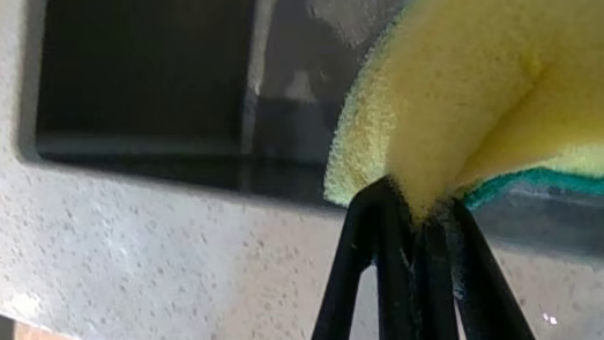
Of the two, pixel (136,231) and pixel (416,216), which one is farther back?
pixel (136,231)
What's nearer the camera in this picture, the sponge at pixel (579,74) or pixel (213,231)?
the sponge at pixel (579,74)
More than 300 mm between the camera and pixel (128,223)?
yes
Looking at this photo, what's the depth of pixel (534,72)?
about 124 mm
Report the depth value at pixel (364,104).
about 122 mm
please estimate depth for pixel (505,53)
about 123 mm
